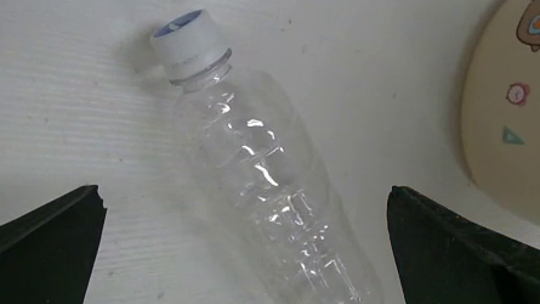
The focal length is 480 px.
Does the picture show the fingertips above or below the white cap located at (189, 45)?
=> Below.
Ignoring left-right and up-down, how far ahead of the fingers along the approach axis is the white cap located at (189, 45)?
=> 8.4 centimetres forward.
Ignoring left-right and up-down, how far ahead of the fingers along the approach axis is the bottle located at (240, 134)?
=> 7.5 centimetres forward.
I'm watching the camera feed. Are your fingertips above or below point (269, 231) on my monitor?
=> Above.
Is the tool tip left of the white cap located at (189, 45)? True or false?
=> false
